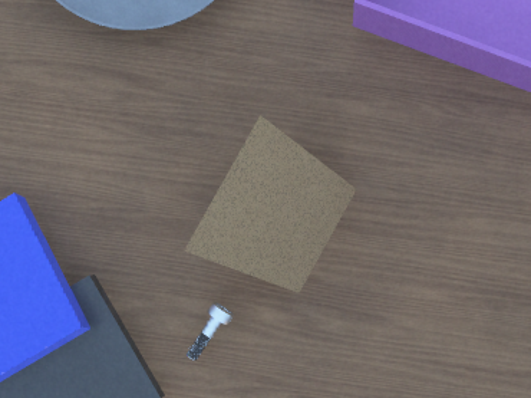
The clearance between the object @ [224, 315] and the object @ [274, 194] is 2.9 centimeters.
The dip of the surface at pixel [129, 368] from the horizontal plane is 0 deg.
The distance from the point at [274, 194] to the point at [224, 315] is 10.1 centimeters.
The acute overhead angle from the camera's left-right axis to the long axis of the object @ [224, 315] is 56 deg.
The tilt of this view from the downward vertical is 6 deg.
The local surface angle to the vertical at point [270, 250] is 24 deg.
